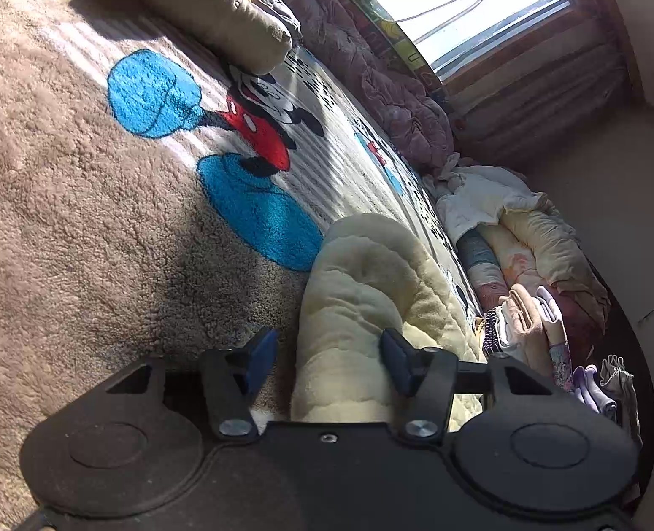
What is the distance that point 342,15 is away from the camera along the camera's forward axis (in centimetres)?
113.3

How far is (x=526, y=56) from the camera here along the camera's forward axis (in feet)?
4.08

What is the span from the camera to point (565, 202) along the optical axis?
140.1 cm

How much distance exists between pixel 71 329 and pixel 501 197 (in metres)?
1.18

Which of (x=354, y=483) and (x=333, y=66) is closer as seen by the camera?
(x=354, y=483)

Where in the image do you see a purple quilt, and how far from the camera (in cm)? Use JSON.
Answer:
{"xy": [391, 88], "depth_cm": 130.9}

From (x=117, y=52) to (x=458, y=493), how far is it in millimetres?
276

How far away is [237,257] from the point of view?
0.16 m

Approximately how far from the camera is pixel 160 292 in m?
0.11

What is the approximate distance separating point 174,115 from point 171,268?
4.50 inches

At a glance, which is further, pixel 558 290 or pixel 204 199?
pixel 558 290

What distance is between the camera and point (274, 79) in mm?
405

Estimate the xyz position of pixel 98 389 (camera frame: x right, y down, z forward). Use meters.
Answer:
(-0.060, 0.033, 0.061)

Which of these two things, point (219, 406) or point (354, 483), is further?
point (219, 406)

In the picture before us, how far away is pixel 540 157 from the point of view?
1.62 meters

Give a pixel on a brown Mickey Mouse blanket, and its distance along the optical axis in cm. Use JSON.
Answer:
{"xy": [95, 227], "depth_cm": 9.8}

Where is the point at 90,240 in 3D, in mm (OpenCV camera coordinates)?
(-89, -9, 94)

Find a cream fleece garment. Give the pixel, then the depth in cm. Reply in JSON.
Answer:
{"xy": [361, 295], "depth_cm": 14.9}

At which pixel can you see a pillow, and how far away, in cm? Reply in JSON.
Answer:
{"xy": [234, 24], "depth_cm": 25.9}

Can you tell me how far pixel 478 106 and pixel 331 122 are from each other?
1.49 m

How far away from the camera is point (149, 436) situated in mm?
51
